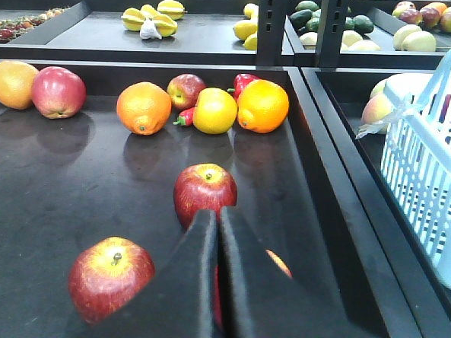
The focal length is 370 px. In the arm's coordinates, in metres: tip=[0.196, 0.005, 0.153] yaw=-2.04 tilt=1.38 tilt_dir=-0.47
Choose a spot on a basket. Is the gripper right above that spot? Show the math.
Basket: at (425, 167)
Spot straight below the gripper: (217, 233)
Offset right in the picture ≈ 0.238 m
Offset up in the picture ≈ 0.246 m
Picture right, in the arm's axes = (cos(yaw), sin(yaw)) = (cos(-2.04), sin(-2.04)) = (-0.452, -0.892)
Picture up, in the arm's axes = (-sin(yaw), cos(yaw)) = (0.892, -0.452)
Move = offset right · picture right + offset up · picture up = 0.238 · (-0.452, -0.892) + 0.246 · (0.892, -0.452) = (0.112, -0.323) m
New position = tip + move = (0.196, 0.005) + (0.112, -0.323) = (0.308, -0.318) m
Length of the move = √(0.112² + (-0.323)²) = 0.342 m
Lined up (within 0.02 m)? 0.342 ≥ 0.02, so no
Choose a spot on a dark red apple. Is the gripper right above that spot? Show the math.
Dark red apple: at (204, 186)
Spot straight below the gripper: (217, 233)
Offset right in the picture ≈ -0.004 m
Offset up in the picture ≈ 0.243 m
Picture right, in the arm's axes = (cos(yaw), sin(yaw)) = (cos(-2.04), sin(-2.04)) = (-0.452, -0.892)
Picture up, in the arm's axes = (-sin(yaw), cos(yaw)) = (0.892, -0.452)
Move = offset right · picture right + offset up · picture up = -0.004 · (-0.452, -0.892) + 0.243 · (0.892, -0.452) = (0.219, -0.106) m
New position = tip + move = (0.196, 0.005) + (0.219, -0.106) = (0.415, -0.101) m
Length of the move = √(0.219² + (-0.106)²) = 0.243 m
Lined up (within 0.02 m)? 0.243 ≥ 0.02, so no
